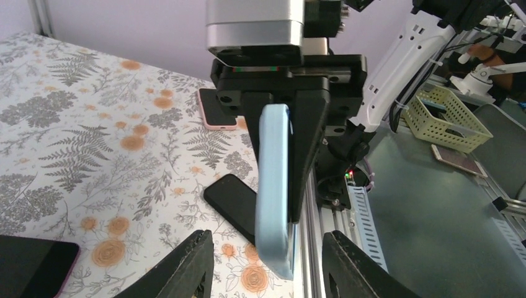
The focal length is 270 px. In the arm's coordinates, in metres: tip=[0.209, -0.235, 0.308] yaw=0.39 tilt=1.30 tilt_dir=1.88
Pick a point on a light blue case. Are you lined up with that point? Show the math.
Light blue case: at (275, 231)
Going straight down, the gripper lands at: (261, 260)
Error right in the image ~ 0.003 m
Error up in the image ~ 0.008 m
Image right, in the arm's axes = (cos(yaw), sin(yaw)) = (cos(0.39), sin(0.39)) = (0.925, 0.380)
Image up, in the arm's axes = (-sin(yaw), cos(yaw)) = (-0.380, 0.925)
Move = error right * image right + error up * image up = 0.003 * (0.925, 0.380) + 0.008 * (-0.380, 0.925) = (0.000, 0.009) m
Goal = tip + move = (0.209, -0.235) + (0.000, 0.009) = (0.209, -0.226) m
Length of the move = sqrt(0.000**2 + 0.009**2) = 0.009 m
Lined up (within 0.02 m)? 0.009 < 0.02, so yes
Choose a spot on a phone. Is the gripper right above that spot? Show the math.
Phone: at (37, 260)
Going straight down, the gripper lands at: (261, 260)
Error right in the image ~ -0.213 m
Error up in the image ~ 0.102 m
Image right, in the arm's axes = (cos(yaw), sin(yaw)) = (cos(0.39), sin(0.39)) = (0.925, 0.380)
Image up, in the arm's axes = (-sin(yaw), cos(yaw)) = (-0.380, 0.925)
Move = error right * image right + error up * image up = -0.213 * (0.925, 0.380) + 0.102 * (-0.380, 0.925) = (-0.236, 0.013) m
Goal = tip + move = (0.209, -0.235) + (-0.236, 0.013) = (-0.027, -0.222) m
Length of the move = sqrt((-0.236)**2 + 0.013**2) = 0.236 m
Lined up (within 0.02 m)? 0.236 >= 0.02, so no
